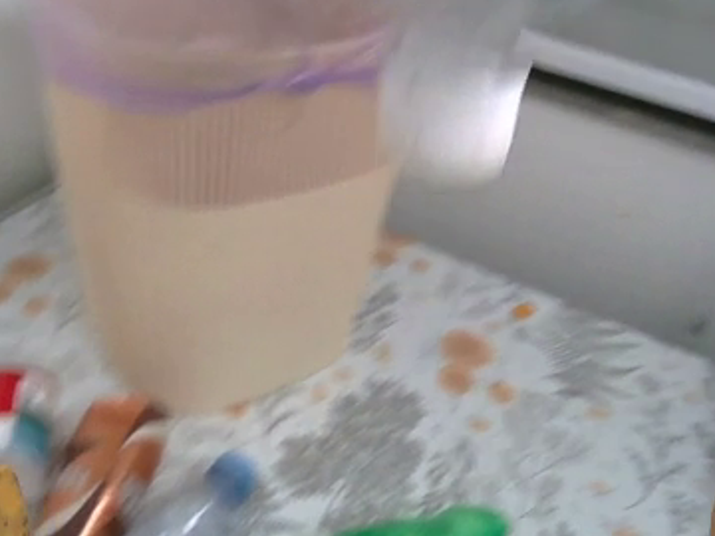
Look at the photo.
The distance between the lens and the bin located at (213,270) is 51 centimeters.
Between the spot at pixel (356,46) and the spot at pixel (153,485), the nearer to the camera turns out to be the spot at pixel (356,46).
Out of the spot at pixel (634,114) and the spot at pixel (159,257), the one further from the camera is the spot at pixel (634,114).
